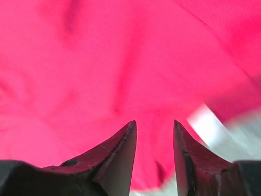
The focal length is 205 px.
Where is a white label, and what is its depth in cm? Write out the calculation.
Pixel: (206, 122)
Endpoints: (197, 135), (217, 118)
Span in pixels = sqrt((217 - 197)^2 + (135 - 118)^2) = 26 px
True span ≈ 2.7 cm
Depth = focal length * true span / span in pixels = 205 * 2.7 / 26 = 21.3 cm
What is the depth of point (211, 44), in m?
0.18
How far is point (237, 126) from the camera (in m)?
0.21
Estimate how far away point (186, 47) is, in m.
0.19
